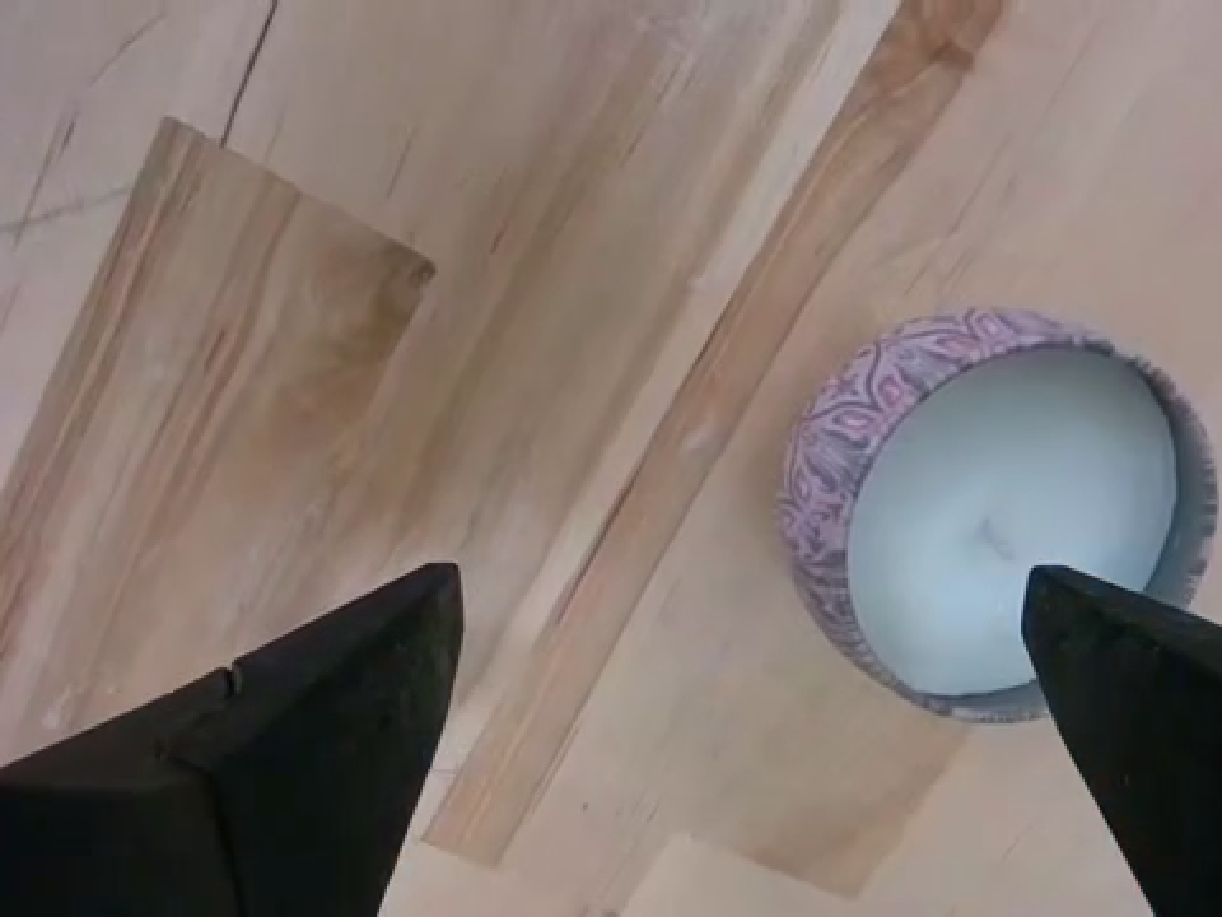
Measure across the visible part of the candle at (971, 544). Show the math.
Physical span ≈ 5.5 cm
Opposite edges: (863, 633), (1153, 396)
Apparent span = sqrt((1153 - 863)^2 + (633 - 396)^2) = 375 px
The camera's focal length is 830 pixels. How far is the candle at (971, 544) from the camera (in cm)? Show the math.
Depth = focal length * physical span / apparent span = 830 * 5.5 / 375 = 12.2 cm
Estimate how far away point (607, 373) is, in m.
0.143
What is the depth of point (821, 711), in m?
0.168
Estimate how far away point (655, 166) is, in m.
0.134
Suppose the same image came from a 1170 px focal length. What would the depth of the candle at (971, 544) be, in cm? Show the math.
Depth = focal length * physical span / apparent span = 1170 * 5.5 / 375 = 17.2 cm
